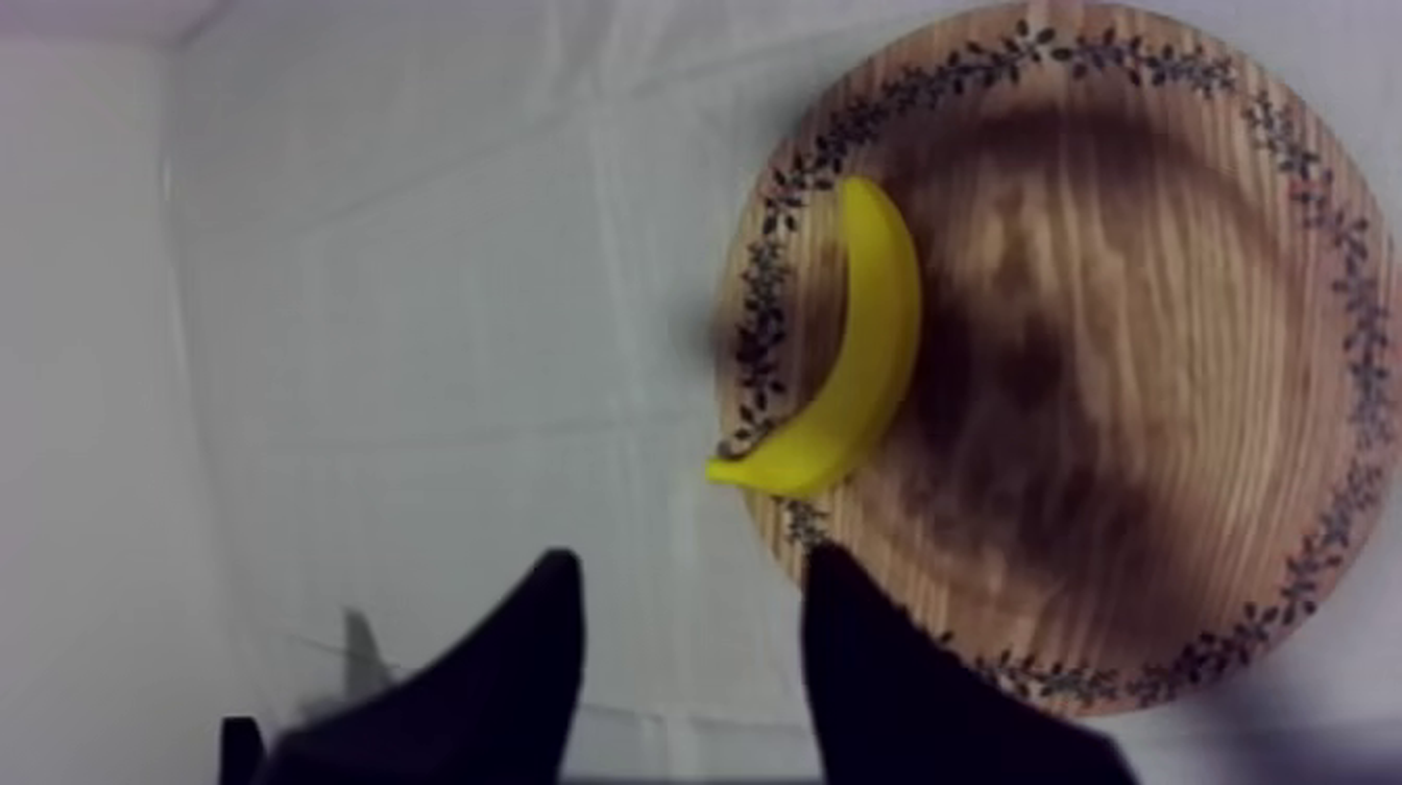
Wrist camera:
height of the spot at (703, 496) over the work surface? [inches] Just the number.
0.0
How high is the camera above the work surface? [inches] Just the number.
13.6
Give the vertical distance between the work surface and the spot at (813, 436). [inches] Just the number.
1.5
